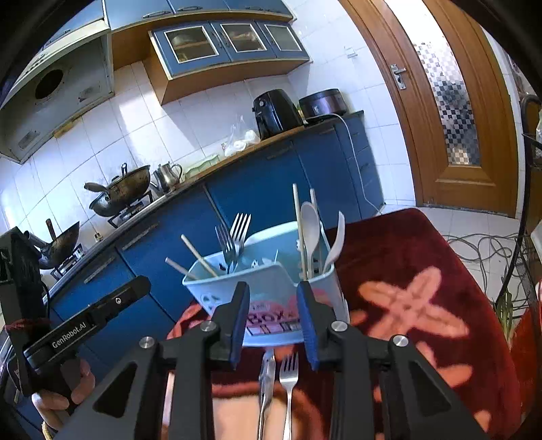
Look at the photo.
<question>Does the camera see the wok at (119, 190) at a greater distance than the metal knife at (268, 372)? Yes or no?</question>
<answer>yes</answer>
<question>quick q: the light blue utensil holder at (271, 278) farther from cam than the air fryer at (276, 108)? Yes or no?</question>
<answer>no</answer>
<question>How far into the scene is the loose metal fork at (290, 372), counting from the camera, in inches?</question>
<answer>8.4</answer>
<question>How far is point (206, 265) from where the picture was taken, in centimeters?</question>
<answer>29.5</answer>
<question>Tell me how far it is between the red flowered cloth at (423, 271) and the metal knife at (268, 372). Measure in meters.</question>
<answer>0.273</answer>
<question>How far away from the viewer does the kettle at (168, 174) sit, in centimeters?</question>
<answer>94.3</answer>
